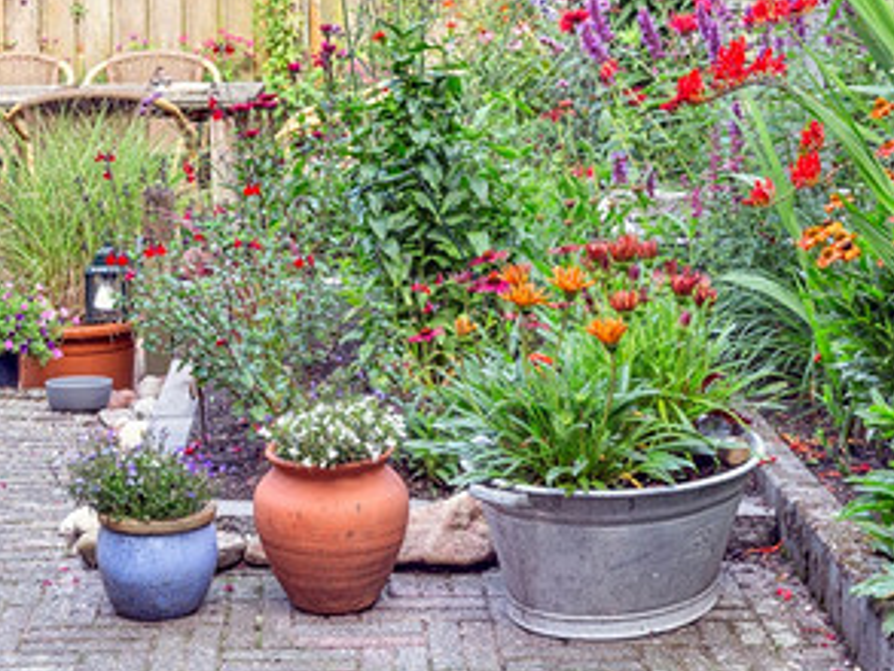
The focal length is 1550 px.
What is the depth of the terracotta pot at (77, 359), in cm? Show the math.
Edge pixels: (20, 358), (134, 357)
True span: about 39.4 cm
Apparent span = sqrt((134 - 20)^2 + (358 - 357)^2) = 114 px
Distance from the camera = focal length * true span / apparent span = 1550 * 39.4 / 114 = 535.7 cm
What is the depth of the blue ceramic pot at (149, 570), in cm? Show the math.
Edge pixels: (96, 563), (217, 563)
True span: about 24.5 cm
Apparent span = 217 - 96 = 121 px
Distance from the camera = focal length * true span / apparent span = 1550 * 24.5 / 121 = 313.8 cm
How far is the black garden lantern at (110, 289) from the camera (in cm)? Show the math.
Edge pixels: (107, 247), (107, 322)
True span: about 25.8 cm
Apparent span = 322 - 247 = 75 px
Distance from the camera = focal length * true span / apparent span = 1550 * 25.8 / 75 = 533.2 cm
